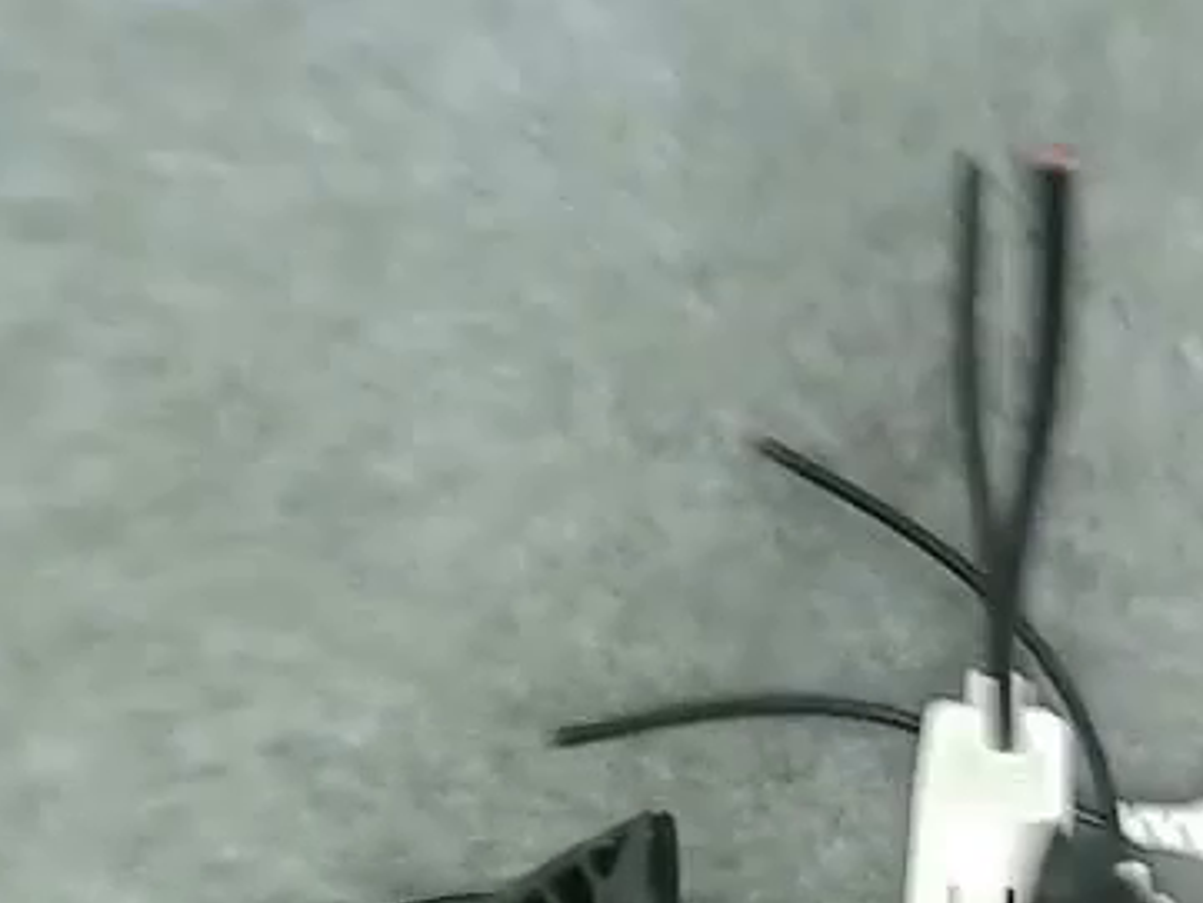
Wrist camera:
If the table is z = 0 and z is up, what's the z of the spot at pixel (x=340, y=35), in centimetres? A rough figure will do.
0 cm
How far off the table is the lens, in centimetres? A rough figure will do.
32 cm
